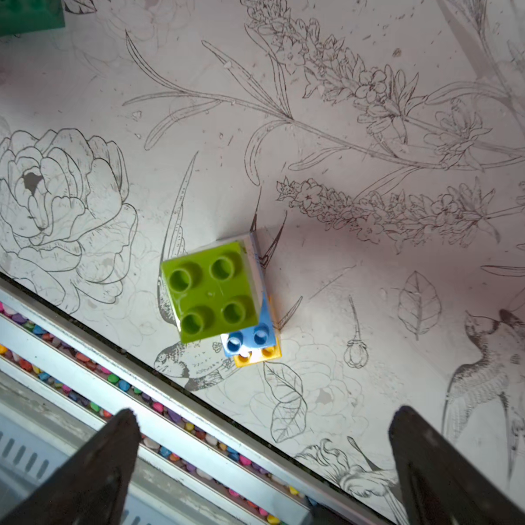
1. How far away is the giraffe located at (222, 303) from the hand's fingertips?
The fingertips are 42 millimeters from the giraffe located at (222, 303).
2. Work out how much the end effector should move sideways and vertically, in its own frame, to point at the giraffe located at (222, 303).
The alignment correction needed for the giraffe located at (222, 303) in the gripper's frame is 17 millimeters left and 23 millimeters up.
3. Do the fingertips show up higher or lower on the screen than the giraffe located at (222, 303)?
The fingertips are lower in the picture.
